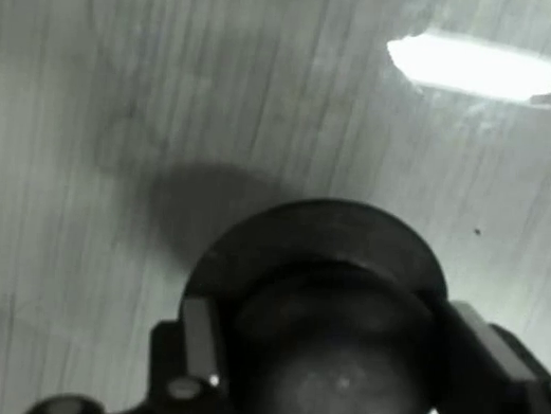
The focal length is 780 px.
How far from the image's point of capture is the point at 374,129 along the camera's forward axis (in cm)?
19.9

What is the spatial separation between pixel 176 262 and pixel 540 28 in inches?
4.14

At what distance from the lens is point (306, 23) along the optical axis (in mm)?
187

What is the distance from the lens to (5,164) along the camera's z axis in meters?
0.189

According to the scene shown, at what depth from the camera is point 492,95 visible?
0.200 m

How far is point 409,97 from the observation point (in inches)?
7.76

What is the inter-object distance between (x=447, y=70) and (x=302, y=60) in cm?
3.5

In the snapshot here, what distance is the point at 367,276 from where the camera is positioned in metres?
0.155

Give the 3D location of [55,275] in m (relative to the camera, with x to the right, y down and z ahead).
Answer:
(-0.059, 0.018, 0.202)

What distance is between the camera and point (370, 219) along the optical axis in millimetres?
164

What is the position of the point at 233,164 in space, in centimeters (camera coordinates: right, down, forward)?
(-1.1, -1.1, 19.7)

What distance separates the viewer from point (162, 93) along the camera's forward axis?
0.188m

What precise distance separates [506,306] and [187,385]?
126 mm

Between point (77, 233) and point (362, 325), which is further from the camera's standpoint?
point (77, 233)

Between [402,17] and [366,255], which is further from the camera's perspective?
[402,17]

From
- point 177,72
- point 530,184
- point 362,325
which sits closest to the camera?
point 362,325

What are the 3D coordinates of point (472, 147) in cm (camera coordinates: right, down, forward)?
(4.9, -1.5, 20.4)

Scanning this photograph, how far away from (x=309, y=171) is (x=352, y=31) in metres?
0.035

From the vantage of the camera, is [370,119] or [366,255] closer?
[366,255]

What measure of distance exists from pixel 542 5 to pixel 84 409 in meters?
0.143

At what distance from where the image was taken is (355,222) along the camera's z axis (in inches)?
6.42

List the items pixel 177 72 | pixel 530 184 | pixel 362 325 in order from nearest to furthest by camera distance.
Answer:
pixel 362 325, pixel 177 72, pixel 530 184
